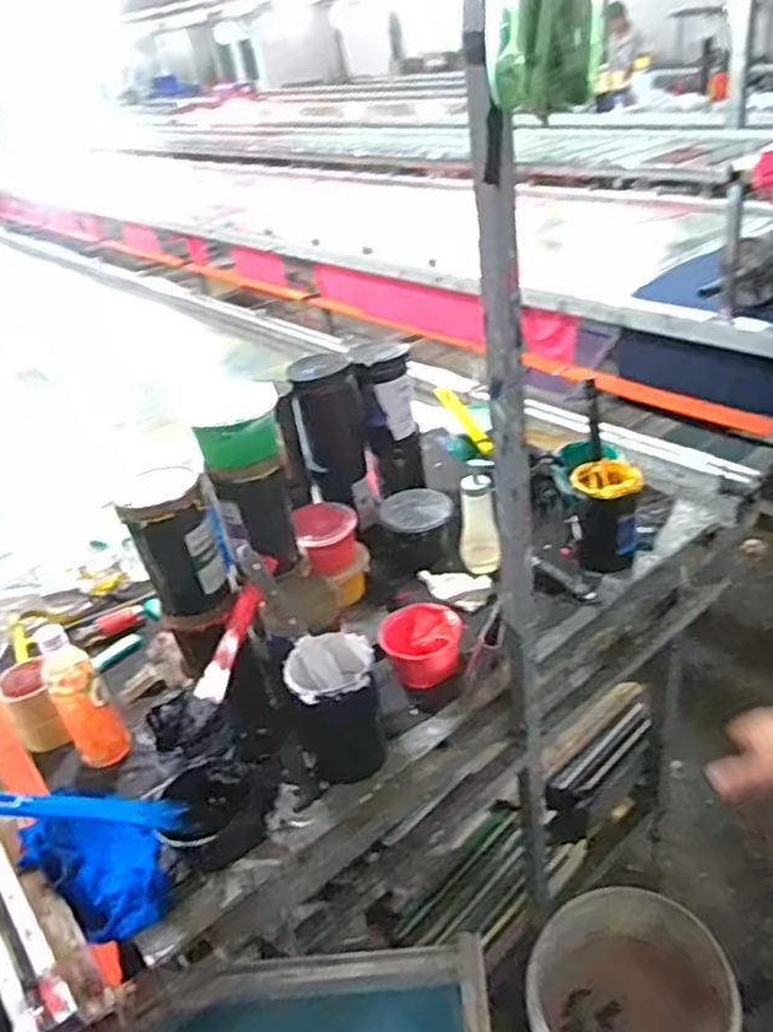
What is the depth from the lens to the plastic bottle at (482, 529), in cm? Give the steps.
Edges: (479, 470), (479, 576)
Physical span across the view ≈ 17.4 cm
Span in the image = 576 − 470 = 106 px
Focal length ≈ 760 px
Distance = focal length × physical span / span in the image = 760 × 17.4 / 106 = 124.8 cm
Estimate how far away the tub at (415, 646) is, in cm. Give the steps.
Edges: (420, 602), (420, 690)
Physical span across the view ≈ 12.8 cm
Span in the image = 690 − 602 = 88 px
Distance = focal length × physical span / span in the image = 760 × 12.8 / 88 = 110.5 cm
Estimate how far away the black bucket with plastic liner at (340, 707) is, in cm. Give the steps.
Edges: (325, 632), (344, 784)
Physical span across the view ≈ 19.3 cm
Span in the image = √((344 − 325)² + (784 − 632)²) = 153 px
Distance = focal length × physical span / span in the image = 760 × 19.3 / 153 = 95.9 cm
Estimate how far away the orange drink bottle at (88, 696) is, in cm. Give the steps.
Edges: (44, 623), (114, 766)
Physical span across the view ≈ 20.9 cm
Span in the image = √((114 − 44)² + (766 − 623)²) = 159 px
Distance = focal length × physical span / span in the image = 760 × 20.9 / 159 = 99.9 cm
